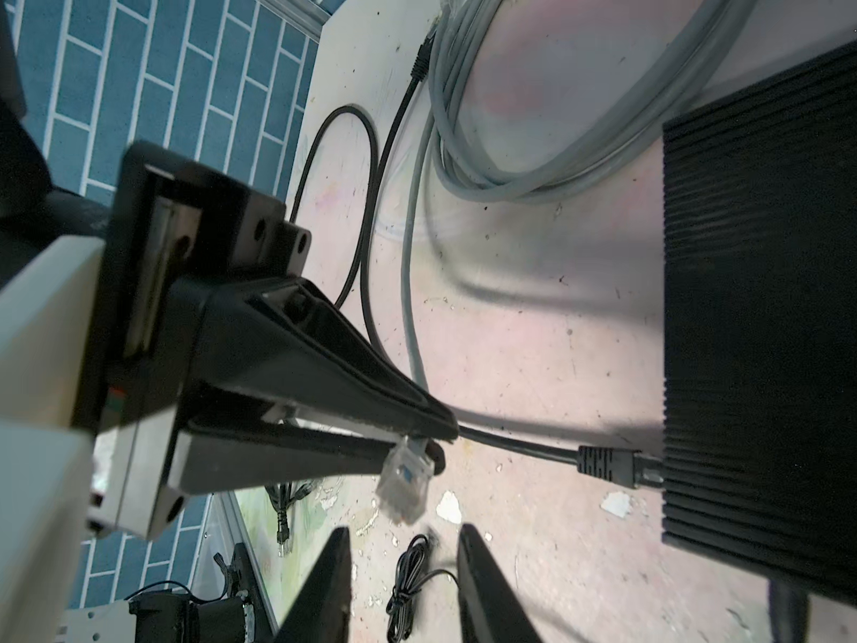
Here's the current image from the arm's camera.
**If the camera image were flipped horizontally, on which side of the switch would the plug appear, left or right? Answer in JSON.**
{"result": "right"}

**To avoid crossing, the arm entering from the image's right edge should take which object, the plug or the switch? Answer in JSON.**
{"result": "the switch"}

